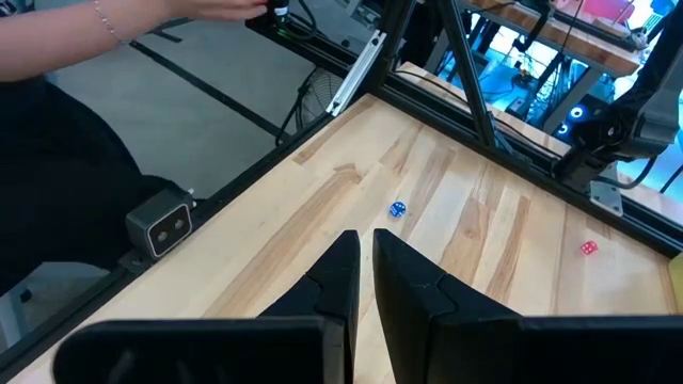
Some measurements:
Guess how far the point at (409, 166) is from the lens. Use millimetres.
507 millimetres
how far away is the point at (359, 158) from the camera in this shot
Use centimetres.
49.2 centimetres
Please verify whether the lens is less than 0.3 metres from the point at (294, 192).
no
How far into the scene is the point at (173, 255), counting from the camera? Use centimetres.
32.9 centimetres
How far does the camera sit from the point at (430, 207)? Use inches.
18.2 inches
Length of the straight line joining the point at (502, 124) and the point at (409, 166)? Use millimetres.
250 millimetres
